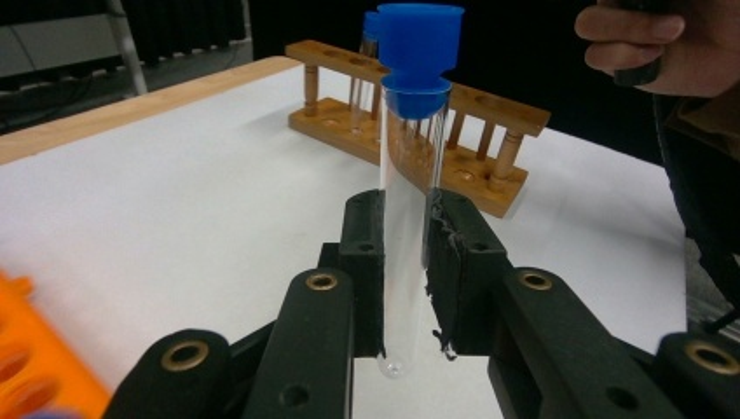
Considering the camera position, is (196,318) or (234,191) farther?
(234,191)

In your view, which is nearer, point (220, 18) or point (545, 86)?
point (545, 86)

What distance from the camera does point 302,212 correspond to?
0.304 metres

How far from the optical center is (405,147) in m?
0.072

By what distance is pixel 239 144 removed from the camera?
37.5cm

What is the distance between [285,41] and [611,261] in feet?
4.466

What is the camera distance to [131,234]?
10.53 inches

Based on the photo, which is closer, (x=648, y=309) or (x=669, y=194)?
(x=648, y=309)

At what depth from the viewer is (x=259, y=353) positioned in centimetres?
6.9

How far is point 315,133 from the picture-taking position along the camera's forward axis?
1.288 ft

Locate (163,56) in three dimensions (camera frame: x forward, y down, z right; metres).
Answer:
(2.131, -0.871, -1.172)

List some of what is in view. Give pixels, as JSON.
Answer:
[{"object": "clear test tube", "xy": [407, 217]}]

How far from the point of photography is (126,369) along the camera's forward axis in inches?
7.67

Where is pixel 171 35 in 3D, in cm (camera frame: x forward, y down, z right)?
(210.9, -97.9, -111.1)

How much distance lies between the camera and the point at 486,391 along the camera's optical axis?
0.203 m

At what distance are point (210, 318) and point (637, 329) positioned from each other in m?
0.270

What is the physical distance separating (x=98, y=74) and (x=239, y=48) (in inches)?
32.85

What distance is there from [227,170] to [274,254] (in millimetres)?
115
